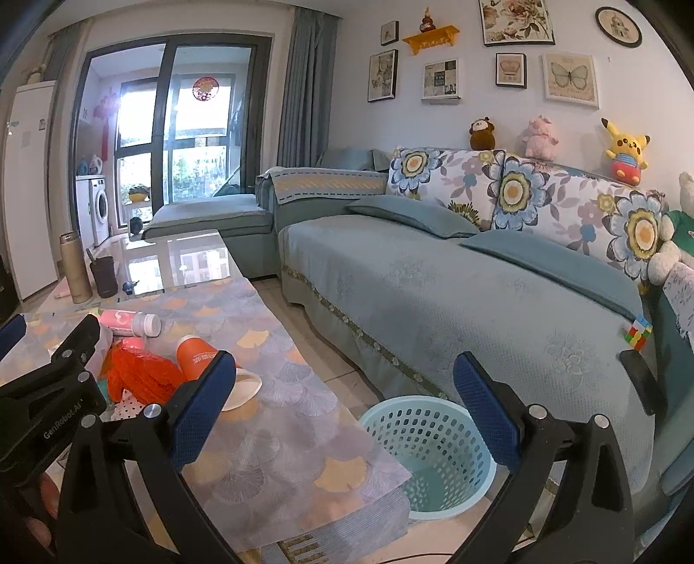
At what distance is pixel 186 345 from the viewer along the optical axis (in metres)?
0.310

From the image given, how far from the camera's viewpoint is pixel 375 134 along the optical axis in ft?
6.085

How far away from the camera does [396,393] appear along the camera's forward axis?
0.705 metres

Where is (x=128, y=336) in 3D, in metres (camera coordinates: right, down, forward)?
(-0.396, 0.099, 0.355)

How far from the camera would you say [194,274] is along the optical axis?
2.111ft

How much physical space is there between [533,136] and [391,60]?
129.8 centimetres

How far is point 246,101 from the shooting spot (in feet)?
6.569

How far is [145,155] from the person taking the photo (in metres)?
2.484

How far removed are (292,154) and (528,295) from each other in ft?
7.611

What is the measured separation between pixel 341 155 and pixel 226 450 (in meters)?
2.209

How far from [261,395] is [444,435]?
0.409 m

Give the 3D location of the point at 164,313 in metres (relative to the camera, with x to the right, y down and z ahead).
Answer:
(-0.373, 0.064, 0.452)

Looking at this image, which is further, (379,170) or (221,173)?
(221,173)

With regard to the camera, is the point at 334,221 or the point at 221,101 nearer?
the point at 334,221

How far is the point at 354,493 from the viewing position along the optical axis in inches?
7.78

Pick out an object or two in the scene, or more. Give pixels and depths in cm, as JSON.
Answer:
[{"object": "basket", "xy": [477, 482], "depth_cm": 34.2}]

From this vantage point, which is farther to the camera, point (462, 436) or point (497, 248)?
point (497, 248)

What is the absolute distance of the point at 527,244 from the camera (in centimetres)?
72.0
